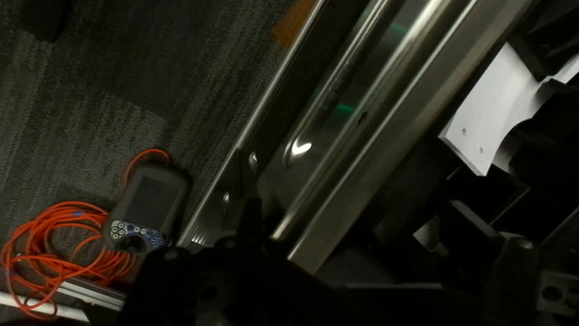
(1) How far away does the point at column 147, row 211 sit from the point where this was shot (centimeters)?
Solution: Close to 93.2 centimeters.
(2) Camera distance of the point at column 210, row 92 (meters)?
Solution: About 0.871 meters.
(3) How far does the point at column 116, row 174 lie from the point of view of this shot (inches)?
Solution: I'd say 36.7 inches.
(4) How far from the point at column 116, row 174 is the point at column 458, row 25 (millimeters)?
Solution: It comes to 985 millimeters.
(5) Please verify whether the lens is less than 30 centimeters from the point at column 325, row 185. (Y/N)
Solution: Y
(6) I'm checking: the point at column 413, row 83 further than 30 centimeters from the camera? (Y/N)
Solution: N
